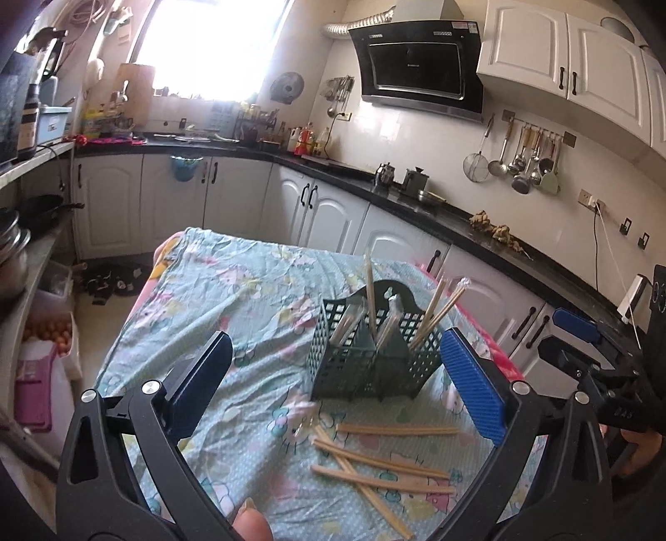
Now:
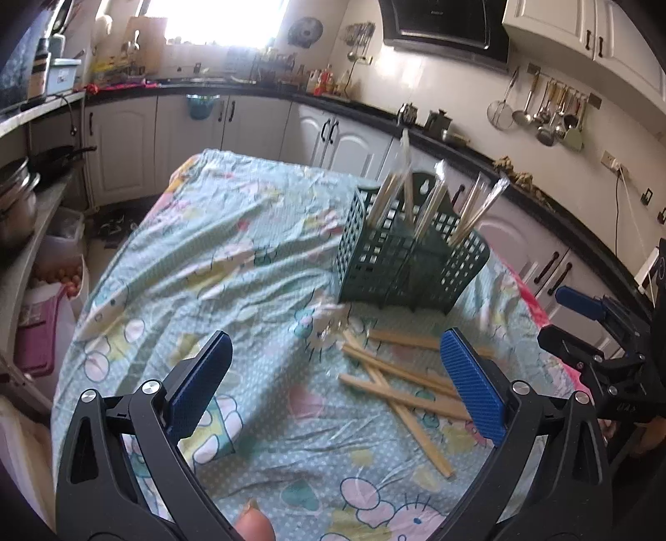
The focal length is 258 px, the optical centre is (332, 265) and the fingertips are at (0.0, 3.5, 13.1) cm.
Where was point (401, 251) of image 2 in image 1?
[364, 360]
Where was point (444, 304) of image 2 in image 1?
[411, 390]
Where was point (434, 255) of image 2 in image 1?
[396, 358]
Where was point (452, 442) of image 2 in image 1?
[413, 512]
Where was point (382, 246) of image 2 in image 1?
[345, 359]
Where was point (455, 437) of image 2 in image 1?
[415, 507]
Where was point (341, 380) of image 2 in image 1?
[313, 469]
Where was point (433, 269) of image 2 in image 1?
[396, 368]
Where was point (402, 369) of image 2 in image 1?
[367, 457]
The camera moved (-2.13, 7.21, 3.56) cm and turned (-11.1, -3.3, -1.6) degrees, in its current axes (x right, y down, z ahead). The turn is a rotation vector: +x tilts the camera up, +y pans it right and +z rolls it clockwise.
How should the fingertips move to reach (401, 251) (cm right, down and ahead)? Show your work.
In image 1: (364, 360)
Lens distortion: too large to triangulate
Depth ≈ 26.8 cm
Right of the camera ≈ 7.4 cm
Down from the camera ≈ -1.5 cm
From the fingertips = (right, down, depth) - fingertips = (7.4, -1.5, 26.8) - (0.0, 3.5, 13.1) = (7.4, -5.0, 13.7) cm
Between the fingers? no
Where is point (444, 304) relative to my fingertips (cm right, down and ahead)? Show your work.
In image 1: (411, 390)
Lens distortion: too large to triangulate
Depth ≈ 33.6 cm
Right of the camera ≈ 15.8 cm
Down from the camera ≈ 5.5 cm
From the fingertips = (right, down, depth) - fingertips = (15.8, 5.5, 33.6) - (0.0, 3.5, 13.1) = (15.8, 2.0, 20.5) cm
Between the fingers? no
